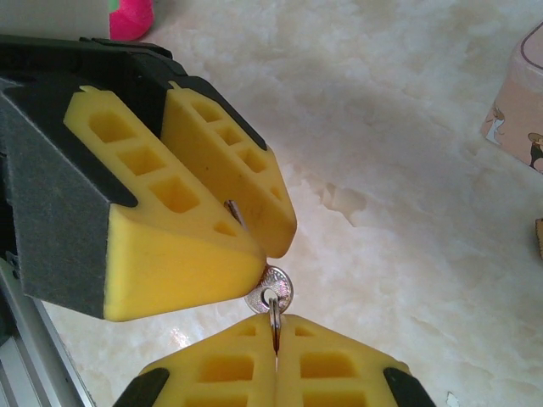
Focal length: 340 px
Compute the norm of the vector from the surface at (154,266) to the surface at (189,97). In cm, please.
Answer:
6.4 cm.
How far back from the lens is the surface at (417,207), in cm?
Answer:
26.5 cm.
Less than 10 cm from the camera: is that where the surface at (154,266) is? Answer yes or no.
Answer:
Yes.
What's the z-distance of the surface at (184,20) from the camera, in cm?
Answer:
42.8 cm.
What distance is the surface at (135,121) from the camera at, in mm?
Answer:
87 mm.
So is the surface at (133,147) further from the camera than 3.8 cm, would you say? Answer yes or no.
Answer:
Yes.
